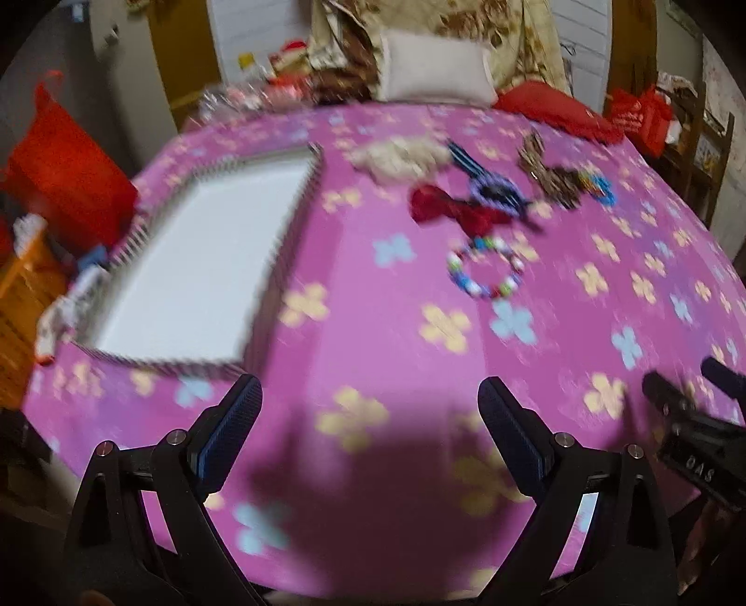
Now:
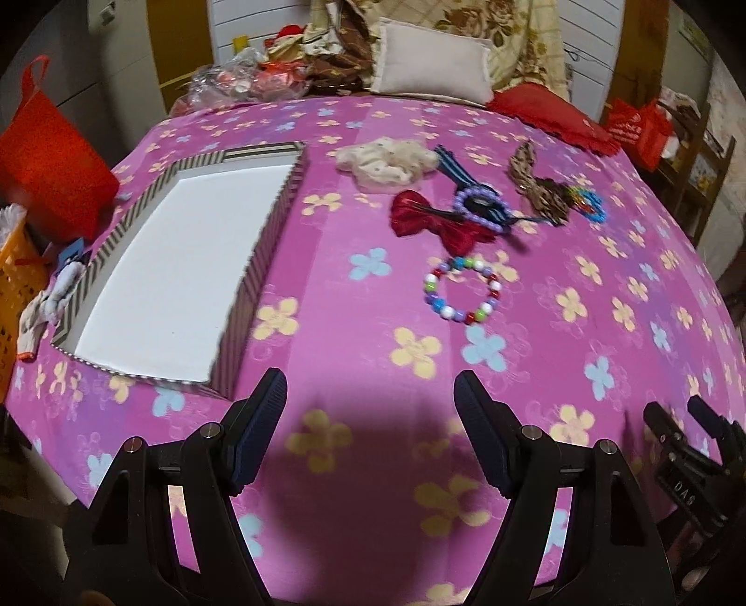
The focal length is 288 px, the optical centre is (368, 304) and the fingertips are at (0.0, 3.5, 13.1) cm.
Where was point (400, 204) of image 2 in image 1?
[418, 195]
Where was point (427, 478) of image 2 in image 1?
[465, 454]
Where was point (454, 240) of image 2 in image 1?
[473, 225]
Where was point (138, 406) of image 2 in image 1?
[162, 397]
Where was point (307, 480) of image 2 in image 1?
[340, 461]
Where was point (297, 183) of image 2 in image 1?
[316, 183]
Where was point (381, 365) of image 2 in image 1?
[412, 342]
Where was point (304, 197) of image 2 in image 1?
[324, 196]
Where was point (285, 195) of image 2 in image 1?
[305, 192]
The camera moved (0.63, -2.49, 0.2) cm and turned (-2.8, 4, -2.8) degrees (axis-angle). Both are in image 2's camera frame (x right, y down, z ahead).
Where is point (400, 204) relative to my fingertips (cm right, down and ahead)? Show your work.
In image 1: (418, 195)
Lens distortion: too large to triangulate
Depth by eye ~ 27.3 cm
Right of the camera ~ 3.1 cm
Down from the camera ~ -10.0 cm
From the fingertips = (right, down, depth) - fingertips = (3.1, -10.0, 27.3) - (0.0, 3.5, 13.1) = (3.1, -13.5, 14.2) cm
Between the fingers? no
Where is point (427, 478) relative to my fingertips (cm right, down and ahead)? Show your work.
In image 1: (465, 454)
Lens distortion: too large to triangulate
Depth by eye ~ 14.9 cm
Right of the camera ~ 3.6 cm
Down from the camera ~ 10.6 cm
From the fingertips = (right, down, depth) - fingertips = (3.6, 10.6, 14.9) - (0.0, 3.5, 13.1) = (3.6, 7.1, 1.8) cm
Between the fingers? no
